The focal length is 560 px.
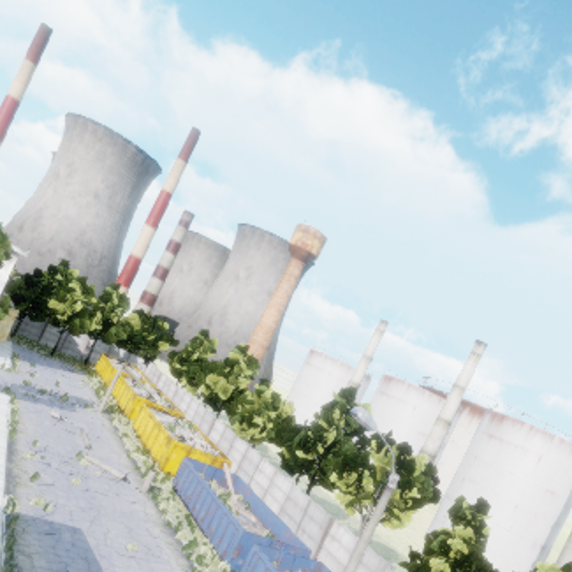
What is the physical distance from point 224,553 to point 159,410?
24880 millimetres

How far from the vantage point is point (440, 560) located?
27842 millimetres

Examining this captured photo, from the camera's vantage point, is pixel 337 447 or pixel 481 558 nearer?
pixel 481 558

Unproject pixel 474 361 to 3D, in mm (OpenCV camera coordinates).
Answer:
(24420, 10300, 71943)

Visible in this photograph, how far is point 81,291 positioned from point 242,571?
169 feet

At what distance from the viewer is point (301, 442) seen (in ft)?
134

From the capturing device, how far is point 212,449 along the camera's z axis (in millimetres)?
42395

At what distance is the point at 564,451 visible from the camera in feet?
191

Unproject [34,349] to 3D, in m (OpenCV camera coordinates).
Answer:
(-30.71, 8.31, 68.94)

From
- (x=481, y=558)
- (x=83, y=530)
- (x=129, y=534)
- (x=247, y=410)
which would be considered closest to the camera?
(x=83, y=530)

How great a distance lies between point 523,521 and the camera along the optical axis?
56.8 m

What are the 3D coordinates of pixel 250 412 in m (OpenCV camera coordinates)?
(-3.29, 12.21, 51.58)

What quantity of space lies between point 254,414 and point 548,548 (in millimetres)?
36800

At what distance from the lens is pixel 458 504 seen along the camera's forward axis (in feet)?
113

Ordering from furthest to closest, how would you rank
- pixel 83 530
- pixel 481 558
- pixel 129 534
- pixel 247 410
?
pixel 247 410
pixel 481 558
pixel 129 534
pixel 83 530

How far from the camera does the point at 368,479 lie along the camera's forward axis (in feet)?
118

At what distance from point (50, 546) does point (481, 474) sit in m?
51.6

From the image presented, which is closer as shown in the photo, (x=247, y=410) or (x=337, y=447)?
(x=337, y=447)

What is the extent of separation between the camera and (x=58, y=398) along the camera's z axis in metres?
48.2

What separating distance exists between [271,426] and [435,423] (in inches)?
1158

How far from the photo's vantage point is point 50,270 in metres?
80.1

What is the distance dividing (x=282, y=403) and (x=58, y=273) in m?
42.6
